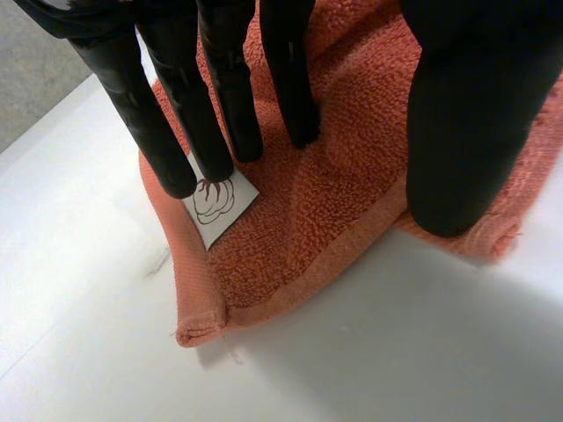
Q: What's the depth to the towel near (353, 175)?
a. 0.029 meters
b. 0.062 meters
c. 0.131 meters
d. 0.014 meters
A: c
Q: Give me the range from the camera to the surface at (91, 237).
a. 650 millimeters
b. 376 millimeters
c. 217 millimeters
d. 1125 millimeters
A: c
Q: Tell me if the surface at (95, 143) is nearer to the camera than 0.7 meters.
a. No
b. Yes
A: b
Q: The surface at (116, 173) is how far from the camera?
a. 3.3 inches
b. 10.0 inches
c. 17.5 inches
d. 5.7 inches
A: b
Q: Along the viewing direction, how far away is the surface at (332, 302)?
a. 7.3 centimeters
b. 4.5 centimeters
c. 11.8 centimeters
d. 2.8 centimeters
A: c
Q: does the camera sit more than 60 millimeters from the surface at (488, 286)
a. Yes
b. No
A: a
